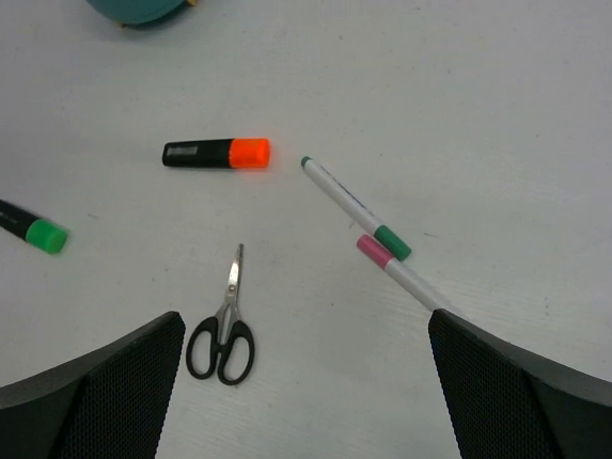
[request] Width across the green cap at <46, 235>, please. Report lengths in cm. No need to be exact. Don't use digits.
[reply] Four centimetres
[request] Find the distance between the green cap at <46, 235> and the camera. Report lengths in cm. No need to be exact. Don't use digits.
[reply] Forty centimetres
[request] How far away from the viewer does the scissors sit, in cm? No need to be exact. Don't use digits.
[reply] Thirty-four centimetres
